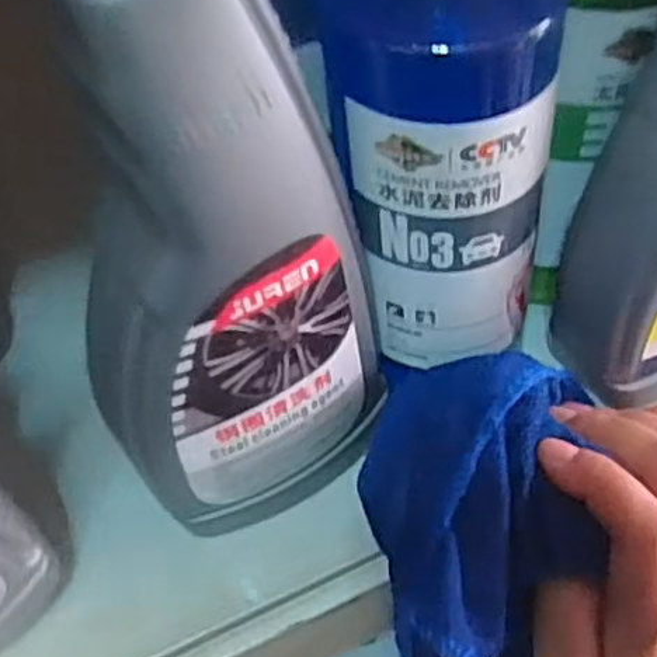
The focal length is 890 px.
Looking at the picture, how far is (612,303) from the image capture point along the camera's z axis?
0.942ft

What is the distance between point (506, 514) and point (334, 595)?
0.070 meters

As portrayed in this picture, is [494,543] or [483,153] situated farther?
[494,543]

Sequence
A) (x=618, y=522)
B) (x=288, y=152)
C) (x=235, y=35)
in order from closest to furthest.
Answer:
(x=235, y=35) < (x=288, y=152) < (x=618, y=522)

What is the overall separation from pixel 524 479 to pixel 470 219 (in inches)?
3.18

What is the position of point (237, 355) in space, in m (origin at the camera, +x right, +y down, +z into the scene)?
(-0.024, 0.007, 0.247)

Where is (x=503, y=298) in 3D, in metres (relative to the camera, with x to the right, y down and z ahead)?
(0.058, -0.010, 0.288)

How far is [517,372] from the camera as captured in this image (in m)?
0.276

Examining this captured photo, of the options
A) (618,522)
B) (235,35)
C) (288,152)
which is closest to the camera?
(235,35)

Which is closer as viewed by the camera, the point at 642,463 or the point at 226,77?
the point at 226,77

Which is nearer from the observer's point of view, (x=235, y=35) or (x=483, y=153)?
(x=235, y=35)

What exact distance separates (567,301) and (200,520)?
0.146 m

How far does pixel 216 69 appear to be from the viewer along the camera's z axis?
0.623ft

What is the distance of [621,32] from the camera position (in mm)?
256

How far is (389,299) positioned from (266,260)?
0.072 metres

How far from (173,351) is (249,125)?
6.6 centimetres

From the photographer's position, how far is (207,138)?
7.76 inches

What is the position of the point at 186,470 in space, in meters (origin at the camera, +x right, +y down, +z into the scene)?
(-0.042, 0.043, 0.276)

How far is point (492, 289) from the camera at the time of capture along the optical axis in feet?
0.927

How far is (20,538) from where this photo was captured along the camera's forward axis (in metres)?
0.277

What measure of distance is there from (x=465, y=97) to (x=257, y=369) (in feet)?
0.308

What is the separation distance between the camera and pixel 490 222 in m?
0.256

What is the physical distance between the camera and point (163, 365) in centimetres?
24.2
